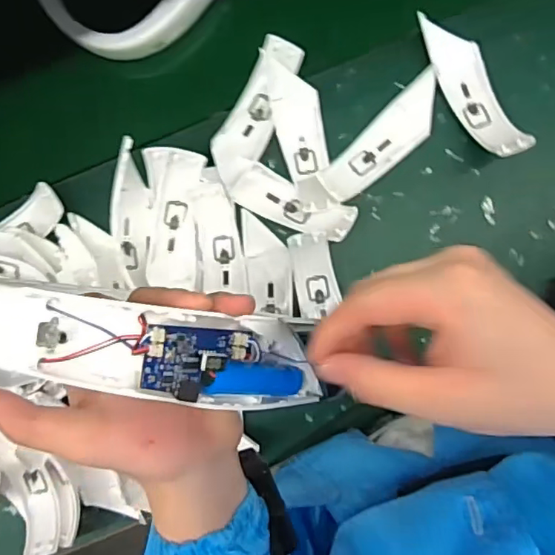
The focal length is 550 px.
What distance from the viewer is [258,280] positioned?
2.000ft

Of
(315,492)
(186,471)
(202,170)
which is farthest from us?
(202,170)

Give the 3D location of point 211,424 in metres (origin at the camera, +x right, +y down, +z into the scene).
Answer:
(-0.033, 0.073, 0.270)

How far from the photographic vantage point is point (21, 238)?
59.3 centimetres

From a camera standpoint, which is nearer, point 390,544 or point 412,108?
point 390,544

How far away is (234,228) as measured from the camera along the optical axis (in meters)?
0.600

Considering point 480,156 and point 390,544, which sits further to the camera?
point 480,156

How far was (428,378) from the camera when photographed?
0.223m

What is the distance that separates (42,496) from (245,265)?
1.099ft

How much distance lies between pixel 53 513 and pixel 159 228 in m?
0.327

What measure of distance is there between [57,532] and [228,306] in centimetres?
44.3

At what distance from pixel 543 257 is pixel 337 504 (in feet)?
1.226

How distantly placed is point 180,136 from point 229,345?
0.389 m

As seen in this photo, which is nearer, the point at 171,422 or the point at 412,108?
the point at 171,422

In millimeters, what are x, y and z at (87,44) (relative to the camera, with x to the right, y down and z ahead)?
(-209, -257, 601)

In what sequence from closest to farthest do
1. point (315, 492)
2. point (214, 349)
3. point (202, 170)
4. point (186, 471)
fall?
point (186, 471)
point (214, 349)
point (315, 492)
point (202, 170)

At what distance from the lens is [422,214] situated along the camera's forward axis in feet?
2.030

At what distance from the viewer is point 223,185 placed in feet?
1.905

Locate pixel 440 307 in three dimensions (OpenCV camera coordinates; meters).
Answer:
(0.063, 0.012, 0.211)

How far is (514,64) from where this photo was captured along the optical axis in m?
0.631

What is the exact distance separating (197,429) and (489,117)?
0.517 meters

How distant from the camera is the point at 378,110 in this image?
624 mm

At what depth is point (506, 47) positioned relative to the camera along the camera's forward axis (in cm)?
63.2
